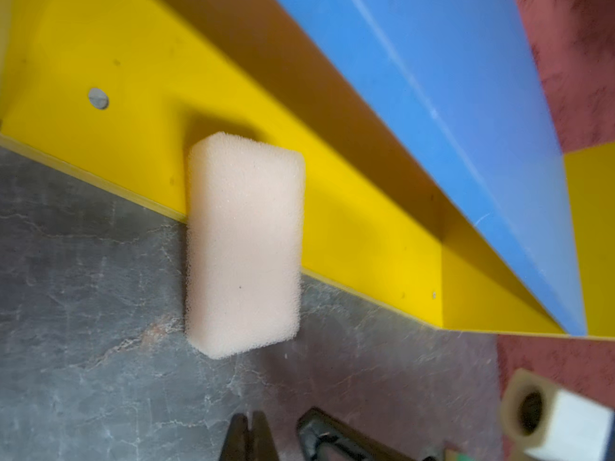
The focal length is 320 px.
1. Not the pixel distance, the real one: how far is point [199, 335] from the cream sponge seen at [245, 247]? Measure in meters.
0.052 metres.
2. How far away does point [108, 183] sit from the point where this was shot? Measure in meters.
0.147 metres.
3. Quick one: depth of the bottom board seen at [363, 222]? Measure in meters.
0.330 metres.
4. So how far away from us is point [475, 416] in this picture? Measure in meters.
0.554 metres.
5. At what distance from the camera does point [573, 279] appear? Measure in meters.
0.341 metres.
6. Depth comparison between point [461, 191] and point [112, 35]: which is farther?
Point [112, 35].
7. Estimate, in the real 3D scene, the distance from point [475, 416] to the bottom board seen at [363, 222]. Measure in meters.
0.420 metres.
